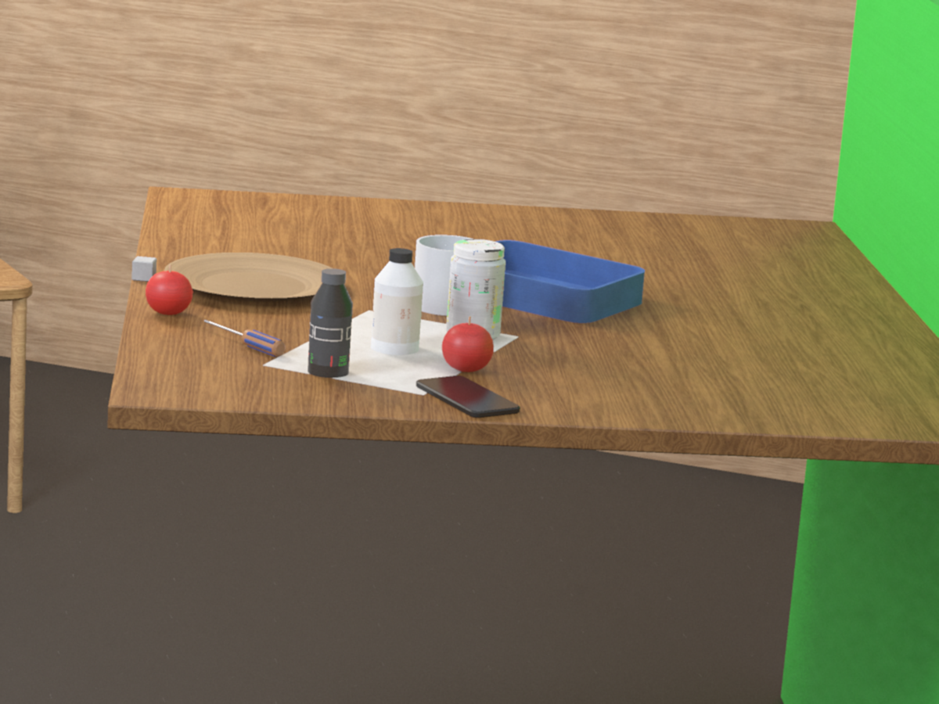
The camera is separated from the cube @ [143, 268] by 3.68 metres.
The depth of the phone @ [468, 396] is 3.23 metres.
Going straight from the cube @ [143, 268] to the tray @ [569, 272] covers 0.61 metres.
